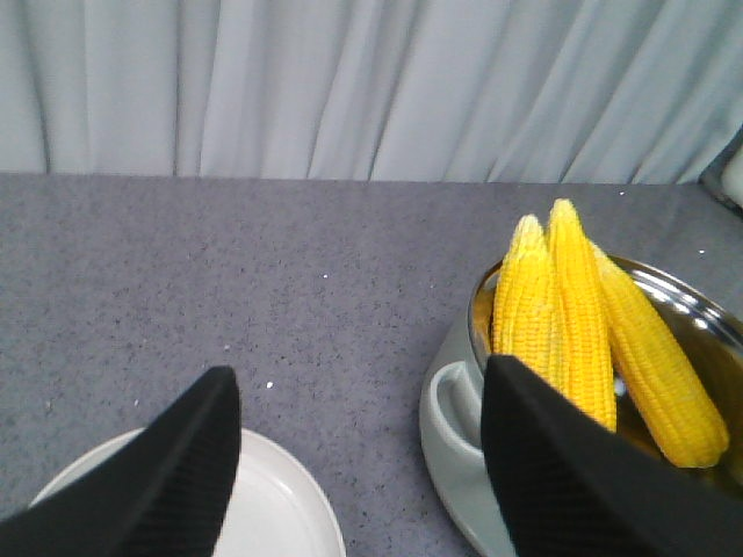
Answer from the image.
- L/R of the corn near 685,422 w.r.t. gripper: Right
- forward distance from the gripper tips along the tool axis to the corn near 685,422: 9 inches
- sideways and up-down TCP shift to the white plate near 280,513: Left 2 inches, then down 9 inches
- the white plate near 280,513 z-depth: 15 inches
